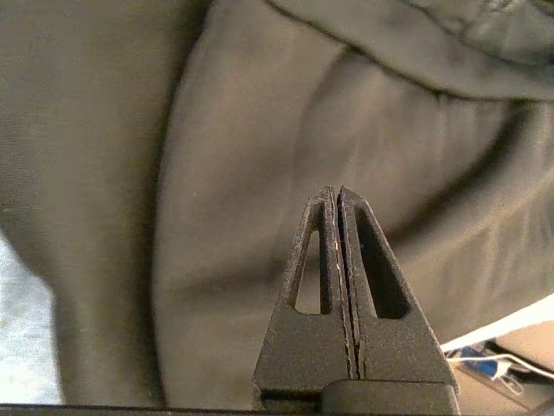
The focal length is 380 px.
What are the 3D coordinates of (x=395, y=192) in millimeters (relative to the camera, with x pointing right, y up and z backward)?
(77, 10, -237)

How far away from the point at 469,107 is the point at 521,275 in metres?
0.188

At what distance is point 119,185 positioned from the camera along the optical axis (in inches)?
6.22

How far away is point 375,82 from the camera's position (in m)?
0.224

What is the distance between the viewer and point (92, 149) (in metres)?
0.151

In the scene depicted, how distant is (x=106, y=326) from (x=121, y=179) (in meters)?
0.061

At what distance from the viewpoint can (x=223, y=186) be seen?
0.601 feet

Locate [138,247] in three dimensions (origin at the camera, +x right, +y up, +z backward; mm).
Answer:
(-59, -17, -166)

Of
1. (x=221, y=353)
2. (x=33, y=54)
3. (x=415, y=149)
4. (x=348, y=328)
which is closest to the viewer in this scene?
(x=348, y=328)

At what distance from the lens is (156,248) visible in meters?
0.168

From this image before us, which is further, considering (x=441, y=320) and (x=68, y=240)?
(x=441, y=320)

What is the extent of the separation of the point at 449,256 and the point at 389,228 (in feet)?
0.269

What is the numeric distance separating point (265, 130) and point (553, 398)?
143.5 cm

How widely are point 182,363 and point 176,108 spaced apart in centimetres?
11.6

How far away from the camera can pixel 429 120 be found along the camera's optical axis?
254 millimetres

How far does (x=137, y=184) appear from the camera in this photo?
16.3 cm

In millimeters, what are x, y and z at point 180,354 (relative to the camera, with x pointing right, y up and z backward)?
(-44, -67, -175)

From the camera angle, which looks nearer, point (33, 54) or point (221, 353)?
point (33, 54)

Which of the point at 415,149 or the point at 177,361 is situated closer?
the point at 177,361

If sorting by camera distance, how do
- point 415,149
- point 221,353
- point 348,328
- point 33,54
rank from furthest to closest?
point 415,149, point 221,353, point 33,54, point 348,328

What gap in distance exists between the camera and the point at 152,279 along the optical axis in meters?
0.171

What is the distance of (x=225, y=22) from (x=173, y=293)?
0.397 ft

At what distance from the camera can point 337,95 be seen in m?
0.212
